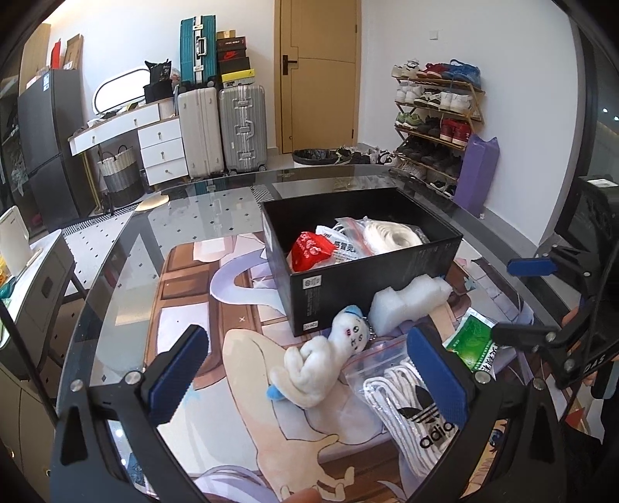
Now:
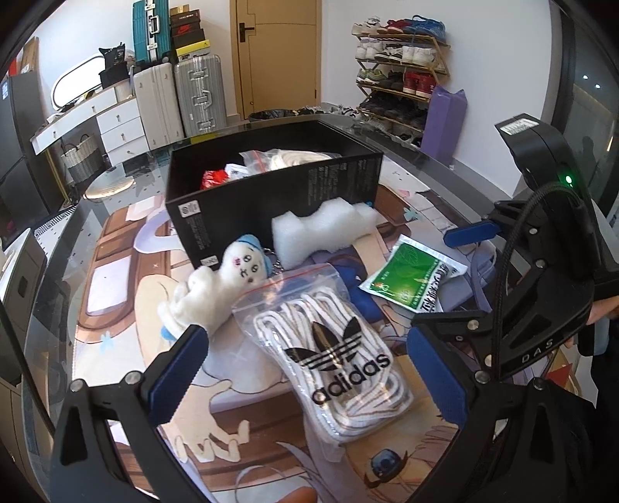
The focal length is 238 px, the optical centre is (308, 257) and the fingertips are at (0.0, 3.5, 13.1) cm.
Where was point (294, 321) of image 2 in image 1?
[401, 385]
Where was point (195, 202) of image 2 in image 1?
[319, 277]
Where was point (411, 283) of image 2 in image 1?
[475, 351]
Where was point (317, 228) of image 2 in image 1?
[412, 303]
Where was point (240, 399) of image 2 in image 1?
[346, 450]
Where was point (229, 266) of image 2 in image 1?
[341, 336]
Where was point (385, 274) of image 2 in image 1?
[456, 342]
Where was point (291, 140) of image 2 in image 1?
[372, 205]
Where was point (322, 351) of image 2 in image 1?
[424, 408]
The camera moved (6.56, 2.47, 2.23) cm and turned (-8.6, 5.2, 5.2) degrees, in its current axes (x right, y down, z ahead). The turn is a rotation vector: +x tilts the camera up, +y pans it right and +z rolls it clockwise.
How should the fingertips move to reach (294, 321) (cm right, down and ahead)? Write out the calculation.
In image 1: (401, 385)
Lens distortion: too large to triangulate
Depth by eye ≈ 13.3 cm
Right of the camera = (x - centre x) * depth / focal length = (294 - 308) * 13.3 / 238 = -0.8 cm
Down from the camera = (y - centre y) * depth / focal length = (321 - 257) * 13.3 / 238 = 3.6 cm
From the fingertips = (right, down, depth) - fingertips = (-0.8, 3.6, 13.3) - (0.0, 3.5, 13.1) = (-0.8, 0.1, 0.2) cm
Between the fingers? yes
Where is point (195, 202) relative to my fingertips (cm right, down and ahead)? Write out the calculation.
In image 1: (319, 277)
Lens distortion: too large to triangulate
Depth by eye ≈ 13.9 cm
Right of the camera ≈ -7.3 cm
Down from the camera ≈ -3.5 cm
From the fingertips = (right, down, depth) - fingertips = (-7.3, -3.5, 13.9) - (0.0, 3.5, 13.1) = (-7.3, -7.0, 0.8) cm
Between the fingers? no
